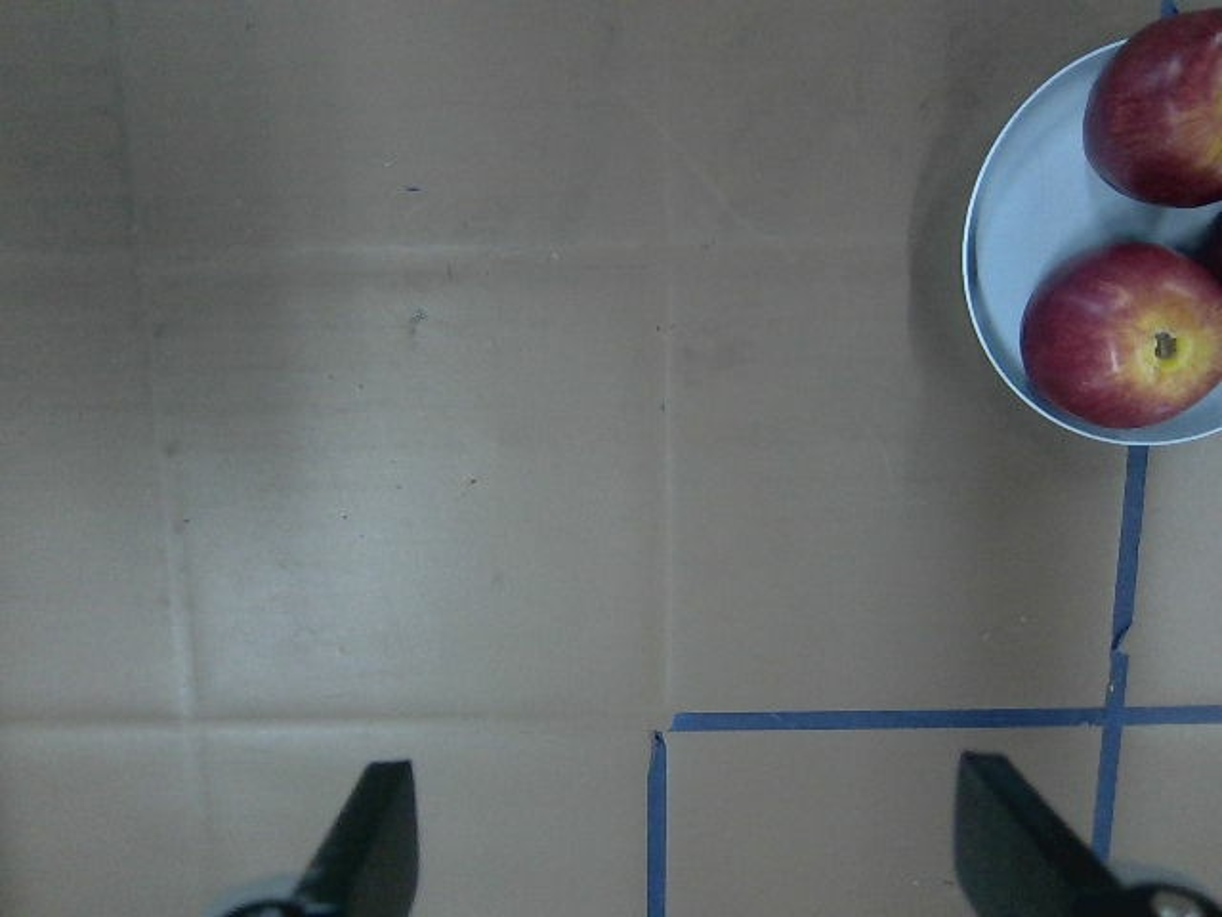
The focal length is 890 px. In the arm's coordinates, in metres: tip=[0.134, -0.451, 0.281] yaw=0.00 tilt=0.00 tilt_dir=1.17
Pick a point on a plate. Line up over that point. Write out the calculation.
Plate: at (1041, 209)
Spot straight below the gripper: (643, 520)
Error right in the image ~ 0.187 m
Error up in the image ~ 0.145 m
Image right, in the arm's axes = (cos(yaw), sin(yaw)) = (cos(0.00), sin(0.00)) = (1.000, 0.000)
Image up, in the arm's axes = (-sin(yaw), cos(yaw)) = (0.000, 1.000)
Move = error right * image right + error up * image up = 0.187 * (1.000, 0.000) + 0.145 * (0.000, 1.000) = (0.187, 0.145) m
New position = tip + move = (0.134, -0.451) + (0.187, 0.145) = (0.321, -0.306) m
Length of the move = sqrt(0.187**2 + 0.145**2) = 0.237 m
Lined up before the move (within 0.02 m)? 0.237 >= 0.02, so no
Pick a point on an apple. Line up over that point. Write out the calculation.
Apple: at (1121, 325)
Spot straight below the gripper: (643, 520)
Error right in the image ~ 0.193 m
Error up in the image ~ 0.088 m
Image right, in the arm's axes = (cos(yaw), sin(yaw)) = (cos(0.00), sin(0.00)) = (1.000, 0.000)
Image up, in the arm's axes = (-sin(yaw), cos(yaw)) = (0.000, 1.000)
Move = error right * image right + error up * image up = 0.193 * (1.000, 0.000) + 0.088 * (0.000, 1.000) = (0.193, 0.088) m
New position = tip + move = (0.134, -0.451) + (0.193, 0.088) = (0.327, -0.363) m
Length of the move = sqrt(0.193**2 + 0.088**2) = 0.212 m
Lined up before the move (within 0.02 m)? 0.212 >= 0.02, so no
